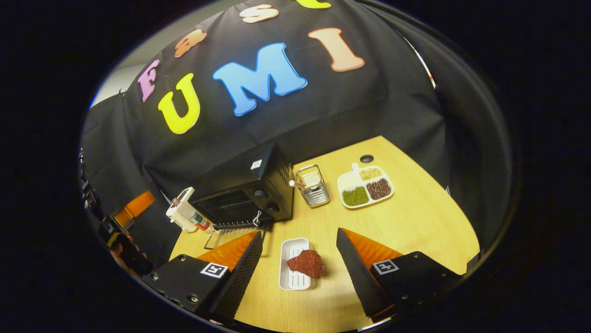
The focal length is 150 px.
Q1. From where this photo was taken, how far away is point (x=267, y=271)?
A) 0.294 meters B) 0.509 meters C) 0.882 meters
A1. A

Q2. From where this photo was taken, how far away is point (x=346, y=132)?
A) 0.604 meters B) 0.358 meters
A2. A

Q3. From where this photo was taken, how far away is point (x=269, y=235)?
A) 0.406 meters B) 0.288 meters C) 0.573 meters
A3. A

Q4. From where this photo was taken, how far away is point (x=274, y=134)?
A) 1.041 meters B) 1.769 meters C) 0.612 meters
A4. C

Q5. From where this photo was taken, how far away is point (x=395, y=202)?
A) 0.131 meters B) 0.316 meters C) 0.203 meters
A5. B

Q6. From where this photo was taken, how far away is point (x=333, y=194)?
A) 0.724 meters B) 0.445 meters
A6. B

